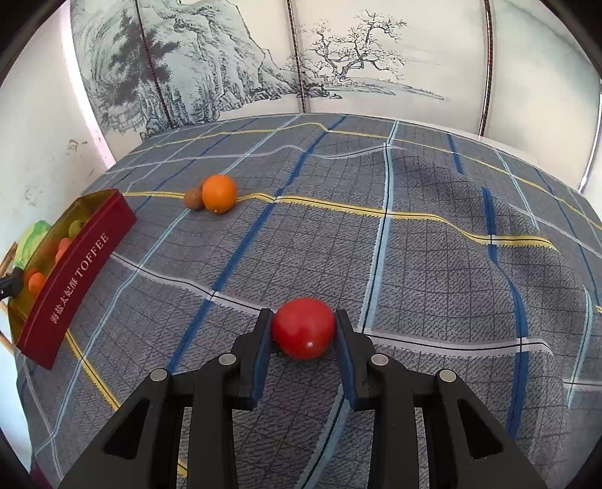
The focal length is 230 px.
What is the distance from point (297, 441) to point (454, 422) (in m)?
0.077

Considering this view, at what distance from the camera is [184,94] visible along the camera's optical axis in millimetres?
559

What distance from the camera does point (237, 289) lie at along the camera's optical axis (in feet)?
0.517

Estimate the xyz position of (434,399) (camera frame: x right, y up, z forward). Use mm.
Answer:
(47, -51, 60)

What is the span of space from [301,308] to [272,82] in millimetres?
656

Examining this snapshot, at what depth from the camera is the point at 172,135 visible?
0.534 metres

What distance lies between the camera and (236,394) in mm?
66

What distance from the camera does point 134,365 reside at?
0.119 meters

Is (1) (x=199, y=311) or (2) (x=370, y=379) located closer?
(2) (x=370, y=379)

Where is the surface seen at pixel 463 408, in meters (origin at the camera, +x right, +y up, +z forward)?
(0.054, -0.052, 0.050)

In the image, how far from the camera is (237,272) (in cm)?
16.7

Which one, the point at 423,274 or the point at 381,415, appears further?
the point at 423,274

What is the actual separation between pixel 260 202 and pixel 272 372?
0.519ft

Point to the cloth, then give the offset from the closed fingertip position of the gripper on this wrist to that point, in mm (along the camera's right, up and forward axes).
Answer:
(433, 211), offset (120, 77, 58)

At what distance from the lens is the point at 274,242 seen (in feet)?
0.602

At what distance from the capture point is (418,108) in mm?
445

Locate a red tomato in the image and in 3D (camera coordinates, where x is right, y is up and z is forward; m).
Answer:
(303, 333), at (0.001, -0.036, 0.101)

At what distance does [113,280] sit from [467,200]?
0.354 metres

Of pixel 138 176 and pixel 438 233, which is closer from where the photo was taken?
pixel 438 233
